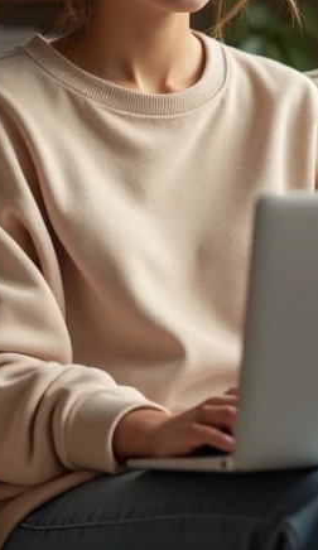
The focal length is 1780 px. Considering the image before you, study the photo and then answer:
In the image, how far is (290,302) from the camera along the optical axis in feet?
4.46

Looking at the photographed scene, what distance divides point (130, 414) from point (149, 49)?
0.49 metres

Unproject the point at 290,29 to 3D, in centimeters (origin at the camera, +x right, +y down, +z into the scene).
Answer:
(34, -62, 450)

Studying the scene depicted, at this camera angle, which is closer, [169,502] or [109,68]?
[169,502]

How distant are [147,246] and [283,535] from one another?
0.44 meters

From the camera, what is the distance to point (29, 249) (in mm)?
1801

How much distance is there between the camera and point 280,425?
1426 millimetres

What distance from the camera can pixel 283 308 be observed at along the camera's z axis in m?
1.36

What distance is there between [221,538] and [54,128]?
50cm

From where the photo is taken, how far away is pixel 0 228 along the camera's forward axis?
1.75m

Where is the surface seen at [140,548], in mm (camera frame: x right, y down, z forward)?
(-16, 240, 1594)

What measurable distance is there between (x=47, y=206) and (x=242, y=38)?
2.70 metres

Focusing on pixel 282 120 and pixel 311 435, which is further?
pixel 282 120

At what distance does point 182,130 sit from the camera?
1.92 metres

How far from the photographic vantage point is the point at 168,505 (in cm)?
159

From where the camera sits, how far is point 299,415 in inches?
56.1

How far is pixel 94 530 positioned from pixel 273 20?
301 cm

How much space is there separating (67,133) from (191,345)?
26cm

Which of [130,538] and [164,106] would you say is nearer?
[130,538]

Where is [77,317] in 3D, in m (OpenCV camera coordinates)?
(-0.08, 0.04, 1.82)

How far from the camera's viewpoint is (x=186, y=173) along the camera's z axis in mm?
1893
